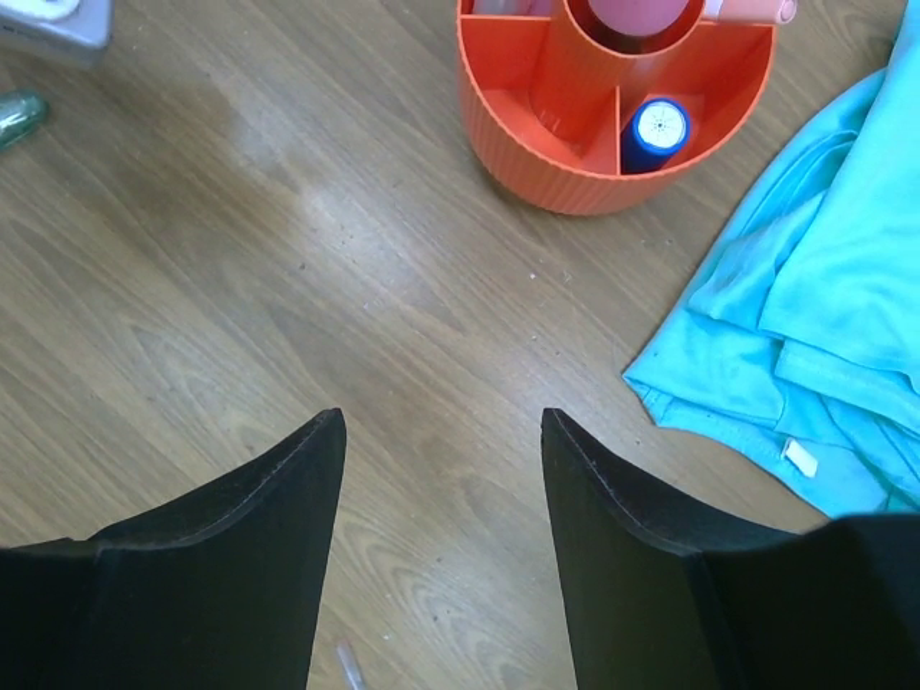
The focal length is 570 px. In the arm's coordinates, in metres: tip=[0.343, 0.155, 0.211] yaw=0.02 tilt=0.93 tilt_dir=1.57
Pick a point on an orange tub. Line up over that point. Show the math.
Orange tub: at (551, 99)
Going straight down, the gripper lands at: (444, 400)
Gap right in the image: about 0.057 m
Gap up in the image: about 0.160 m
Image right, in the arm's axes = (cos(yaw), sin(yaw)) = (cos(0.02), sin(0.02)) = (1.000, 0.020)
Image up, in the arm's axes = (-sin(yaw), cos(yaw)) = (-0.020, 1.000)
Move = gap right * image right + gap up * image up = 0.057 * (1.000, 0.020) + 0.160 * (-0.020, 1.000) = (0.054, 0.161) m
Target = tip + move = (0.343, 0.155) + (0.054, 0.161) = (0.397, 0.316) m
Length of the move = sqrt(0.054^2 + 0.161^2) = 0.170 m
Lined up to begin with (within 0.02 m)? 0.170 >= 0.02, so no
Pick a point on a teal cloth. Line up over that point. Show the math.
Teal cloth: at (791, 338)
Going straight down, the gripper lands at: (444, 400)
Gap right in the image: about 0.206 m
Gap up in the image: about 0.036 m
Image right, in the arm's axes = (cos(yaw), sin(yaw)) = (cos(0.02), sin(0.02)) = (1.000, 0.020)
Image up, in the arm's axes = (-sin(yaw), cos(yaw)) = (-0.020, 1.000)
Move = gap right * image right + gap up * image up = 0.206 * (1.000, 0.020) + 0.036 * (-0.020, 1.000) = (0.205, 0.040) m
Target = tip + move = (0.343, 0.155) + (0.205, 0.040) = (0.548, 0.195) m
Length of the move = sqrt(0.205^2 + 0.040^2) = 0.209 m
Lined up to begin with (within 0.02 m)? 0.209 >= 0.02, so no
